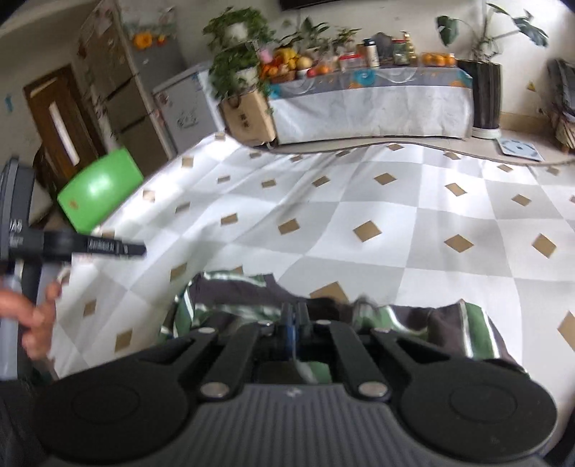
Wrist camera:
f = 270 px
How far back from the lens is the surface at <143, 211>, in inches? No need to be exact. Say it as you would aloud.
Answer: Twenty-eight inches
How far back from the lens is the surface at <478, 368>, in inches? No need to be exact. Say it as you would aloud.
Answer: Two inches
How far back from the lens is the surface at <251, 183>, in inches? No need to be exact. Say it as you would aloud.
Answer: Thirty-one inches
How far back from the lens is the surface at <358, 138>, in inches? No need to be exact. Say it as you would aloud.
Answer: Fifty-eight inches
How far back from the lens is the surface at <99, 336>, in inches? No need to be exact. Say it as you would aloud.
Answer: Sixteen inches
